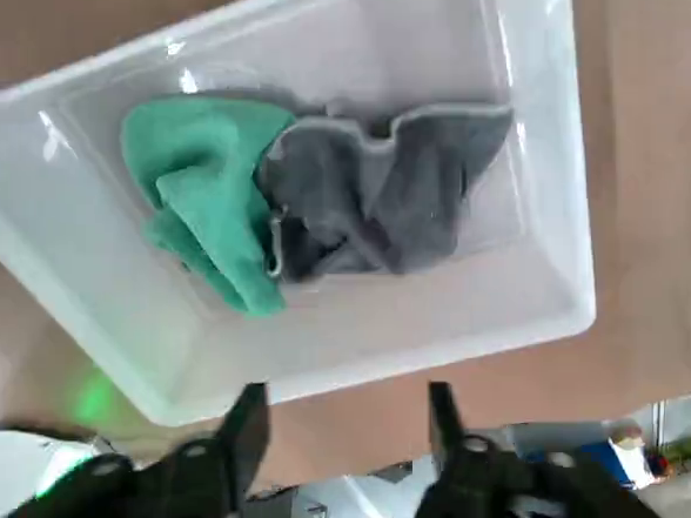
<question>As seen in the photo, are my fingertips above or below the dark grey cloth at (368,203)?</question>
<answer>below</answer>
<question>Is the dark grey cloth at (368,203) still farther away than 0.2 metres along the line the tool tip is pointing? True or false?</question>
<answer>false</answer>
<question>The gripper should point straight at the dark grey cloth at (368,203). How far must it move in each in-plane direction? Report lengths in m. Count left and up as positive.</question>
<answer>[-0.002, 0.060]</answer>
